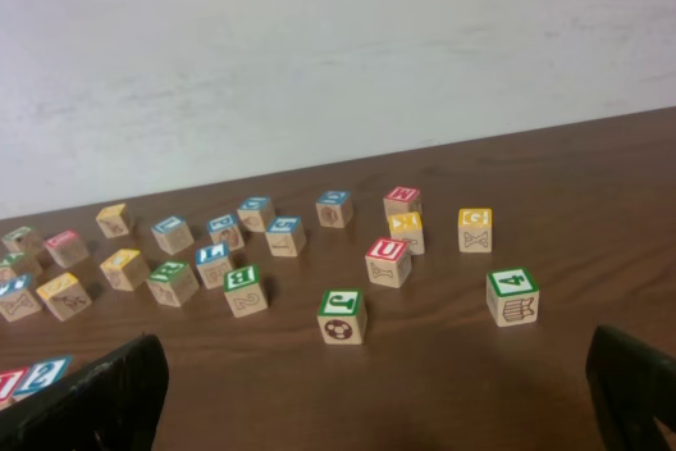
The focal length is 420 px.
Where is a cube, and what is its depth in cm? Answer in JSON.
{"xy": [342, 310], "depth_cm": 31.1}
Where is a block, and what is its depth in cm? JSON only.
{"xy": [514, 295], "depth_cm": 29.8}
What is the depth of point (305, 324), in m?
0.347
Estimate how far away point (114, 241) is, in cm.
52.2
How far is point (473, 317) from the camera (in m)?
0.326
